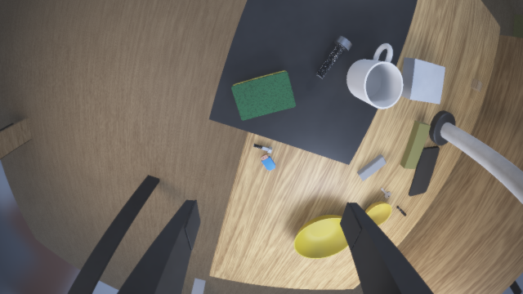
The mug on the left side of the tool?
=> No
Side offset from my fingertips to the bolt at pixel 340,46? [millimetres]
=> right 133
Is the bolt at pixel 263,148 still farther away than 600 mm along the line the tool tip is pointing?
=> No
